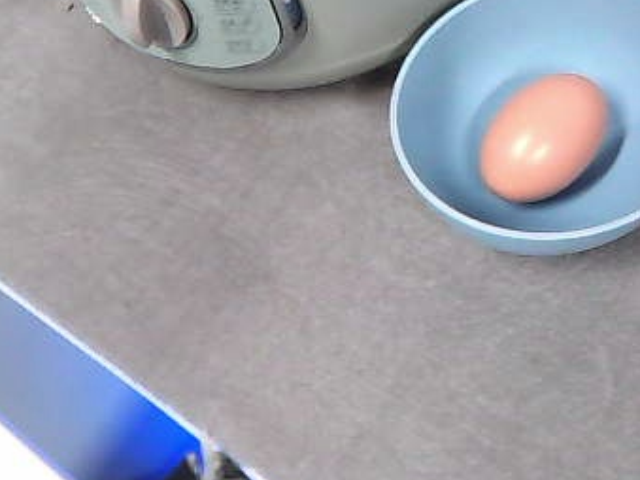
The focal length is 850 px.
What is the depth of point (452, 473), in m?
0.348
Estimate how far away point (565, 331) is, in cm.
35.5
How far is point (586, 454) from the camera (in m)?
0.336
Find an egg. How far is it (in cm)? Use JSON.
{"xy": [544, 137], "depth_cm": 34.3}
